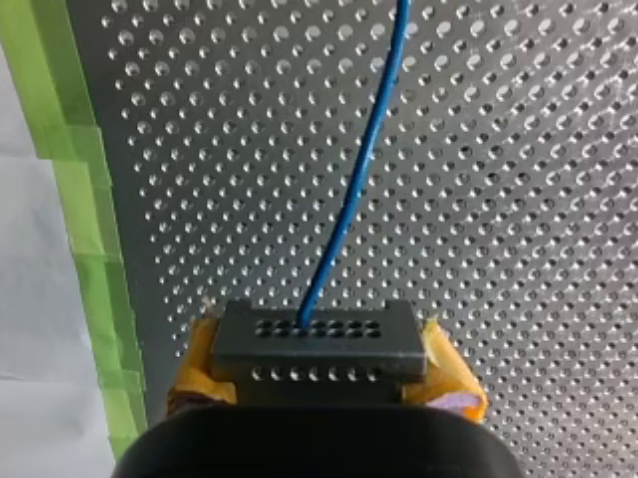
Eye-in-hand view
Input: What depth does the camera see the green tape strip at (98,247) at?
Output: 47.3 cm
Input: Camera distance of the point at (144,70)?
Output: 39.6 cm
Input: Give me the depth of the dark grey connector at (318,333).
Output: 12.3 cm
Input: Would the point at (507,351) be farther from the viewpoint than the point at (629,26)? Reply YES or NO.
Output: YES
Input: Depth estimate for the point at (617,90), please.
Output: 38.4 cm
Input: Of the two, the point at (497,22) and the point at (589,433), which one is farther back?
Output: the point at (589,433)
Input: The point at (28,305) is how far from the camera?
Output: 51.7 cm
Input: distance from the dark grey connector at (318,333) to the green tape strip at (98,247)?
Output: 39.1 cm
